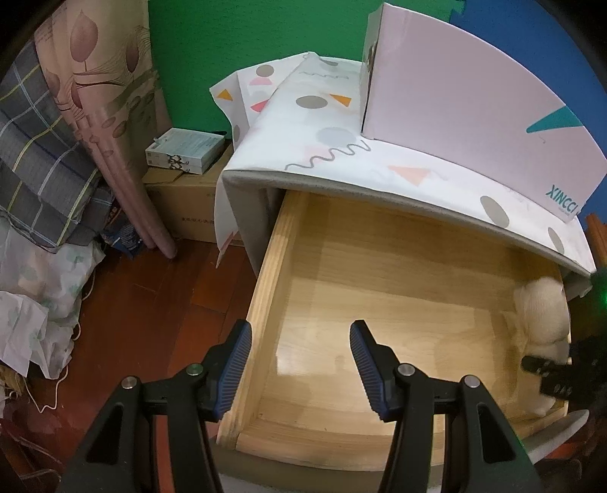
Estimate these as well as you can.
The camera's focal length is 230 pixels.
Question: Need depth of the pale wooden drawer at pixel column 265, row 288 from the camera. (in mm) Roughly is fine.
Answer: In this image, the depth of the pale wooden drawer at pixel column 265, row 288 is roughly 171 mm.

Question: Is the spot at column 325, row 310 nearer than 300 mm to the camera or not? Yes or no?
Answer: yes

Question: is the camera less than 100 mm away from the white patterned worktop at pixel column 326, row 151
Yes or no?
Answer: no

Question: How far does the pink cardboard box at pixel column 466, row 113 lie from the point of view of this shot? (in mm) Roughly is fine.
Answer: The pink cardboard box at pixel column 466, row 113 appears at a camera distance of 113 mm.

